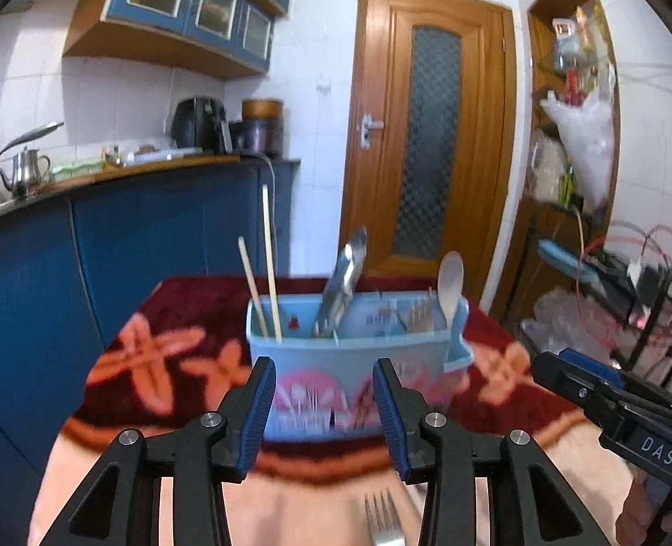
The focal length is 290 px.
The camera is separated from the point at 261,232 by 130.2 cm.
The distance between the camera and the blue utensil caddy at 352,372 comes out to 19.0 cm.
Weighing the point at 176,111 against the point at 95,313 for camera distance, the nearer is the point at 95,313.
The point at 364,351 has a depth from the camera of 18.3 cm.
The estimated depth of the point at 308,338 from the camera is 24.2 cm.
The depth of the point at 378,488 is 17.2 cm.
Seen from the camera, the point at 186,150 lies at a depth of 82.8 cm.
The Euclidean distance from the point at 261,232 to the blue utensil caddy at 352,372 measures 119.7 cm.
